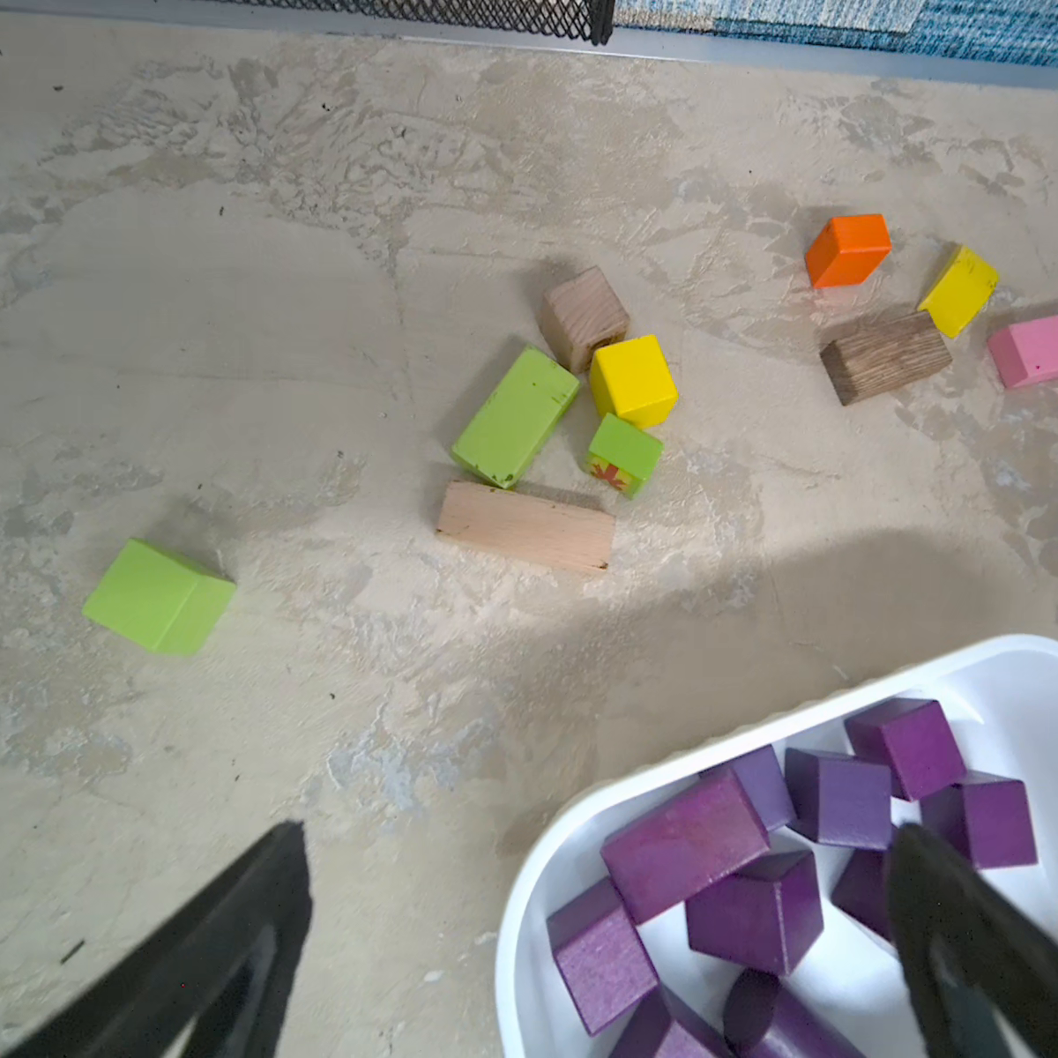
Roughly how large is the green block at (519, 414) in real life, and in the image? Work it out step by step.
Physical span ≈ 6.0 cm
Edges: (478, 474), (556, 363)
Span in the image = √((556 − 478)² + (474 − 363)²) = 136 px
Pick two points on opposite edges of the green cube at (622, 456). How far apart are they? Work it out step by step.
Physical span ≈ 2.8 cm
Edges: (592, 439), (651, 473)
Span in the image = √((651 − 592)² + (473 − 439)²) = 68 px
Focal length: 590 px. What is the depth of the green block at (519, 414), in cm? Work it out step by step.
Depth = focal length × physical span / span in the image = 590 × 6.0 / 136 = 26.0 cm
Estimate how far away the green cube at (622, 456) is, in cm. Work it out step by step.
Depth = focal length × physical span / span in the image = 590 × 2.8 / 68 = 24.3 cm
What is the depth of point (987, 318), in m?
0.328
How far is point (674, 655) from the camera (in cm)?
26.5
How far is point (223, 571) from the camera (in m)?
0.247
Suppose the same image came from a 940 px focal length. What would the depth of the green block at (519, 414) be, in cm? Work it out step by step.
Depth = focal length × physical span / span in the image = 940 × 6.0 / 136 = 41.5 cm
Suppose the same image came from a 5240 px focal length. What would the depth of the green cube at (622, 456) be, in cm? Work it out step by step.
Depth = focal length × physical span / span in the image = 5240 × 2.8 / 68 = 215.8 cm
